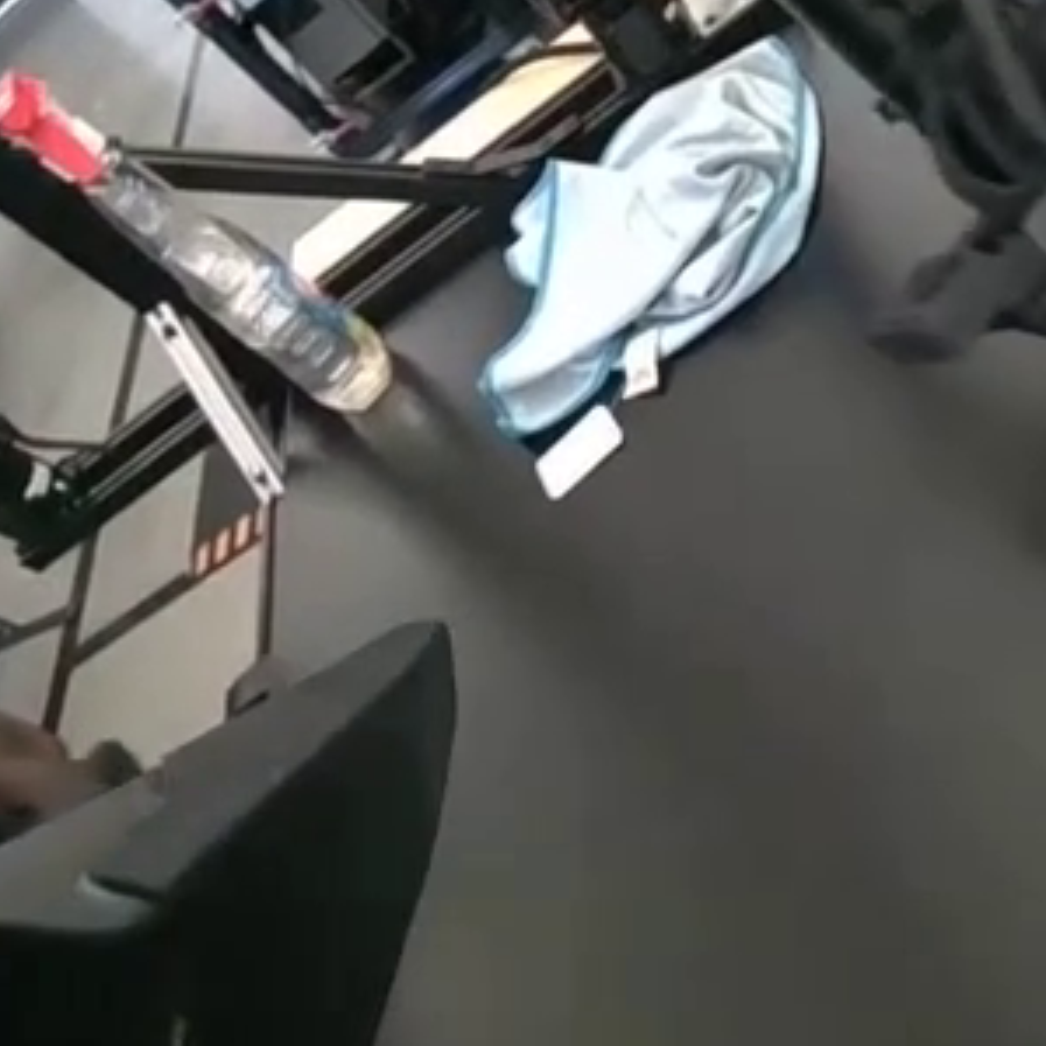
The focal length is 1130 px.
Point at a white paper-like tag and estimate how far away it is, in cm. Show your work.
Pixel: (585, 449)
Opposite edges: (545, 488), (614, 418)
Size in pixels = √((614 - 545)² + (488 - 418)²) = 98 px
Physical size ≈ 5.3 cm
Depth = focal length × physical size / size in pixels = 1130 × 5.3 / 98 = 61.1 cm
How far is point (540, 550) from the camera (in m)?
0.59
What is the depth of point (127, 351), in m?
3.29
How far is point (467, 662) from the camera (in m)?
0.57
